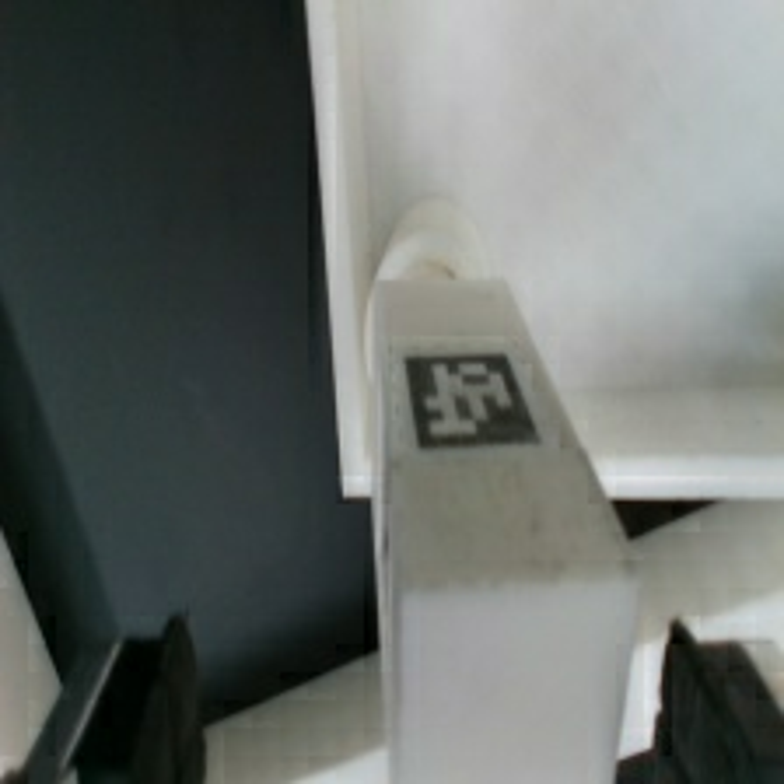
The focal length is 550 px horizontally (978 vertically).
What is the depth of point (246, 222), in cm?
17.7
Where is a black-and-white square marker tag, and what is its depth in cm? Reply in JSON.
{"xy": [456, 400], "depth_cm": 10.2}
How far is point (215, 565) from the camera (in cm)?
20.8
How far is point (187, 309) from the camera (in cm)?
18.7
